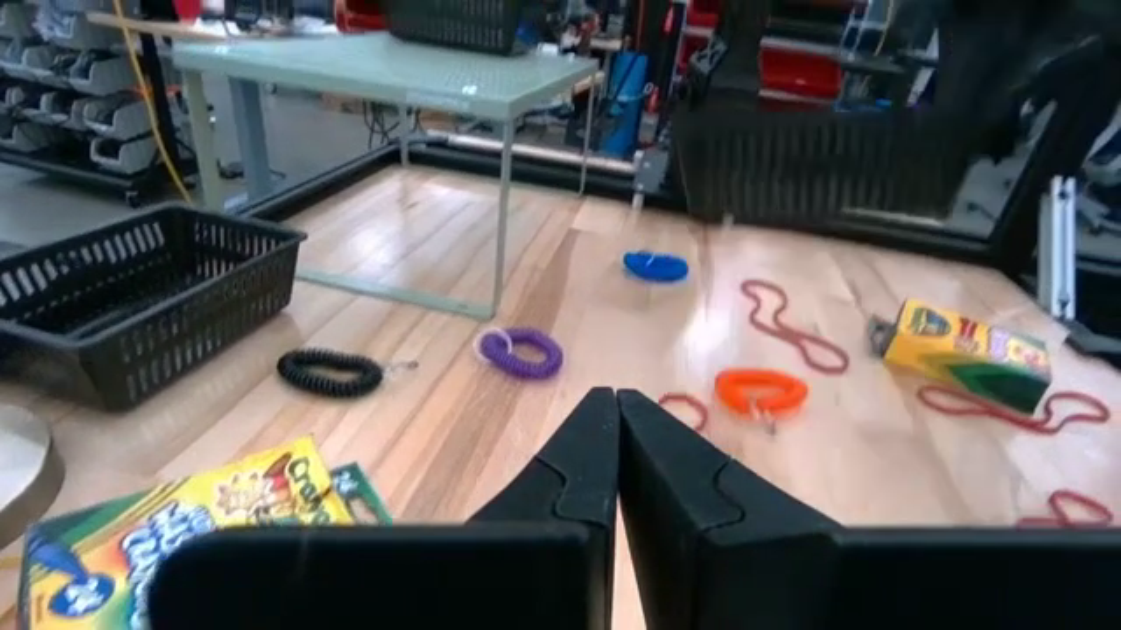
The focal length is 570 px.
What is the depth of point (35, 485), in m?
0.231
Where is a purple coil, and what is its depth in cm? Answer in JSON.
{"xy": [496, 350], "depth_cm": 37.1}
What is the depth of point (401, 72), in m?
0.384
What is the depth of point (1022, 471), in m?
0.330
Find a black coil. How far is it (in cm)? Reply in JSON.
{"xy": [302, 364], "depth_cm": 33.6}
